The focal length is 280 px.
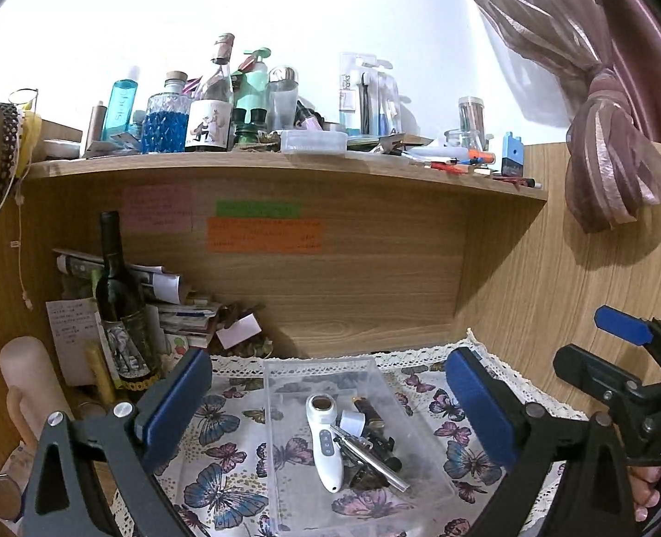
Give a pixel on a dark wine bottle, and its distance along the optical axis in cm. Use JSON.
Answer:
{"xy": [122, 303], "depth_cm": 28.4}

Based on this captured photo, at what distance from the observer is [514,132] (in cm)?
44.6

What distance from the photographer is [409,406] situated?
397 mm

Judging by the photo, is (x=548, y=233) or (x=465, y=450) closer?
(x=465, y=450)

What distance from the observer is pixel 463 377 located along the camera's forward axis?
0.09m

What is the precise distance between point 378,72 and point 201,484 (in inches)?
26.15

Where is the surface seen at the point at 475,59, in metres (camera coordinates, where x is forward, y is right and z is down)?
(0.492, 0.361, -0.519)

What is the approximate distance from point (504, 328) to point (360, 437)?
0.33 meters

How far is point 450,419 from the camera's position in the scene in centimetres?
36.0

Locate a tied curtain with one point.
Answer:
(616, 165)

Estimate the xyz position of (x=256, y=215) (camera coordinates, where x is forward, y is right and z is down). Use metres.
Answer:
(0.473, -0.128, -0.092)

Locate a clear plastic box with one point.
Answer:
(283, 437)

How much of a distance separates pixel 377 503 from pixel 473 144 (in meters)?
0.54

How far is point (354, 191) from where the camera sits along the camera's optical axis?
49.8 centimetres

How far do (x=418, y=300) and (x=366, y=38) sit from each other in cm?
57.7

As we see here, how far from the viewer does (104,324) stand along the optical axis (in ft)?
0.90

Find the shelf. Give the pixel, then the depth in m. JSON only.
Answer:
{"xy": [283, 165], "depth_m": 0.263}

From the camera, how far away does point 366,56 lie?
395 millimetres

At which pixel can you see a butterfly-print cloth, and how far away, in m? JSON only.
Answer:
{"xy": [219, 479], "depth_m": 0.233}

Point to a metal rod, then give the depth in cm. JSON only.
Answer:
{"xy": [371, 460], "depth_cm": 26.9}

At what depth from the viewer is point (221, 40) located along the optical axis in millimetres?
244

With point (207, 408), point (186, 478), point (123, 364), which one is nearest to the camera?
point (186, 478)

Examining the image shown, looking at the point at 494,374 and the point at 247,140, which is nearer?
the point at 247,140
